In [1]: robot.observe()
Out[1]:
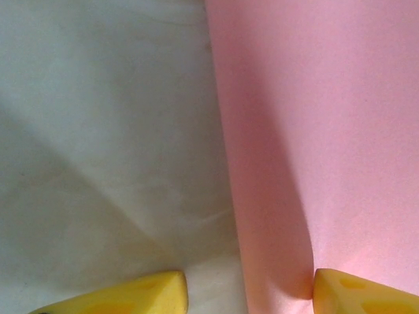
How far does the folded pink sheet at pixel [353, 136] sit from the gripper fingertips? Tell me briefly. roughly 5.5 cm
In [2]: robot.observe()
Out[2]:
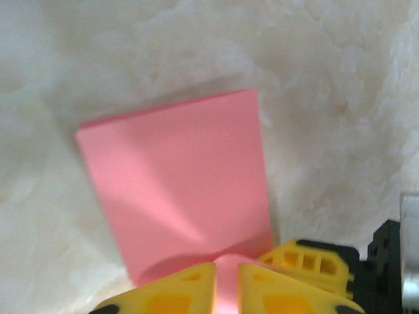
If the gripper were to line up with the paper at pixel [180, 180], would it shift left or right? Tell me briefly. The answer is left.
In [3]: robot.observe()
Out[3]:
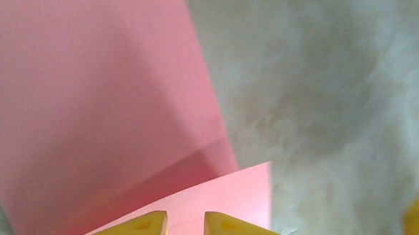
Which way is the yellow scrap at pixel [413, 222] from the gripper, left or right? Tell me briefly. From what I can see, right.
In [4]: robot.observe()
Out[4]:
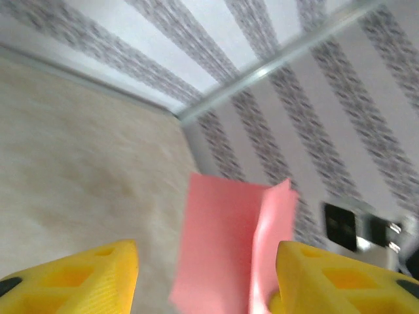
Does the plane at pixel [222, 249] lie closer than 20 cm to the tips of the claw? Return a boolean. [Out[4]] True
